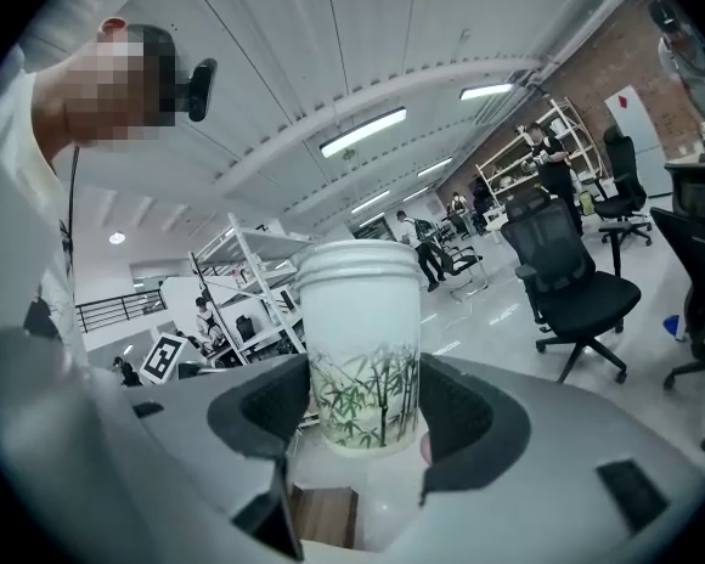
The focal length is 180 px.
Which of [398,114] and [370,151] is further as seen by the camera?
[370,151]

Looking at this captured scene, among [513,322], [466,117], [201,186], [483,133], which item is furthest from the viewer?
[483,133]

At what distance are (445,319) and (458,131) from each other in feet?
13.971

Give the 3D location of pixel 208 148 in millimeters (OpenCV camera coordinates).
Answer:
(-1538, -1357, 1352)

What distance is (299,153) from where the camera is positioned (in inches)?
86.75

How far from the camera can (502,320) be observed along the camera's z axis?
4.818 ft

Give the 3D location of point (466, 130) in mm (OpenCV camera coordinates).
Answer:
(2684, -3555, 3053)

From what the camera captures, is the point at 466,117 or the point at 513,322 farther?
the point at 466,117

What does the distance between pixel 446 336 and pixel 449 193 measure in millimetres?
5431

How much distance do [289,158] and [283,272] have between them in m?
1.743

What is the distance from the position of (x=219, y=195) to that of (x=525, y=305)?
364.9cm

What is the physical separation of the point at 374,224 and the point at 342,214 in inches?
50.67

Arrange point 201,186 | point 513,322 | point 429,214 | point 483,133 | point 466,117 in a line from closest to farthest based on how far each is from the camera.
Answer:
point 513,322 → point 201,186 → point 466,117 → point 483,133 → point 429,214

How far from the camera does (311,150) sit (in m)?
2.266

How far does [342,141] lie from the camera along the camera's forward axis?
1861mm

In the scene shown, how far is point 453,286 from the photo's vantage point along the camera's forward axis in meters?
2.917

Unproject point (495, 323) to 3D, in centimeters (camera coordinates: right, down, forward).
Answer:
(139.0, 43.5, 150.1)

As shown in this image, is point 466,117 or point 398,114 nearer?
point 398,114

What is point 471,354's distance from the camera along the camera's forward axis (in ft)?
4.530

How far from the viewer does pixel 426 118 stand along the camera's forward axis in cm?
253.9

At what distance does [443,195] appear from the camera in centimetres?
536.0

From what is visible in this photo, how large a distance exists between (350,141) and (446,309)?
8.459 feet

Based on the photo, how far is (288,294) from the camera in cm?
603.8
